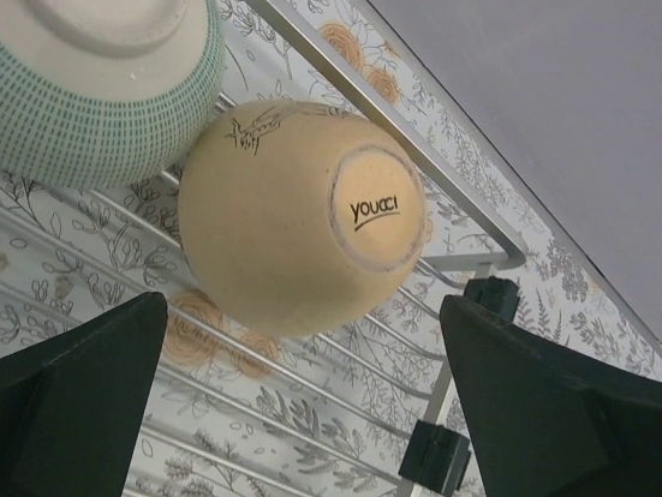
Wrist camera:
Question: Would you say the tan bowl at pixel [280, 221] sits under 9 centimeters away from the camera?
1) Yes
2) No
Answer: 2) No

Question: closer one? the surface at [5, 328] / the pale mint grid-patterned bowl at pixel [64, 66]
1) the pale mint grid-patterned bowl at pixel [64, 66]
2) the surface at [5, 328]
Answer: 1) the pale mint grid-patterned bowl at pixel [64, 66]

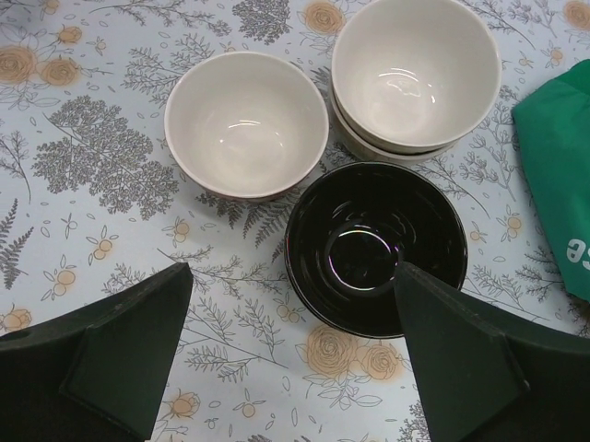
Question: Would you say the surface at [206, 382] sits under 60 centimeters away from the camera?
1) No
2) Yes
Answer: 2) Yes

Question: closer one? the black bowl at pixel [372, 244] / the cream bowl at pixel [246, 122]
1) the black bowl
2) the cream bowl
Answer: 1) the black bowl

